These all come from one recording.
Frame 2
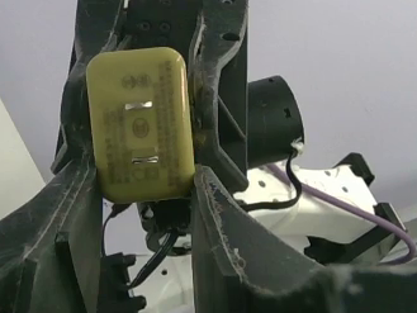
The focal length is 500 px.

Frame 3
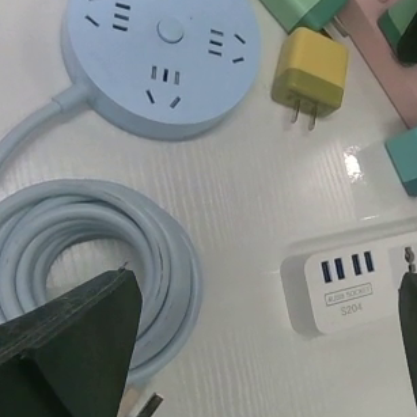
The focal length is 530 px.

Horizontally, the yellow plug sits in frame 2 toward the left.
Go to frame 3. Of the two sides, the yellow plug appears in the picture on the right.
